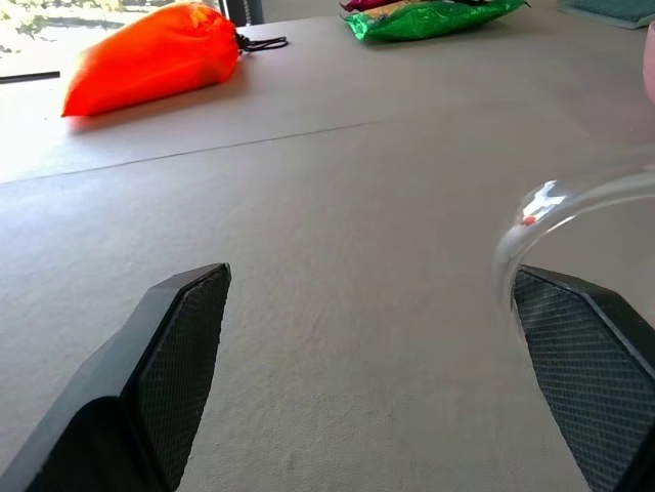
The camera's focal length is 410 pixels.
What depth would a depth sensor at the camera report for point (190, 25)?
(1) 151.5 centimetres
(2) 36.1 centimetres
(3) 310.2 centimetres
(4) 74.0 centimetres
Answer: 2
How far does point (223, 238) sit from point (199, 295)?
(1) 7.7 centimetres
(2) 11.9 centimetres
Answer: 2
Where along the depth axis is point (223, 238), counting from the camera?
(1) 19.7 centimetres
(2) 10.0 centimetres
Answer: 1
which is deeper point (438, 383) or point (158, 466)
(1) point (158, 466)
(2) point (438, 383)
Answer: 2
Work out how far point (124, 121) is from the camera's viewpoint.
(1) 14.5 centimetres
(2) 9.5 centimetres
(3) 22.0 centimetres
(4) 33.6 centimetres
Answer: 4
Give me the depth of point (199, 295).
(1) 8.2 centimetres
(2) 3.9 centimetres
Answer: 1
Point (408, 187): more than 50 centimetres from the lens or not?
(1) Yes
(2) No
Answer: 2
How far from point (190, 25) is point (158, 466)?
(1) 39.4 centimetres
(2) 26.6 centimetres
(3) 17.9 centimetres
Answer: 1
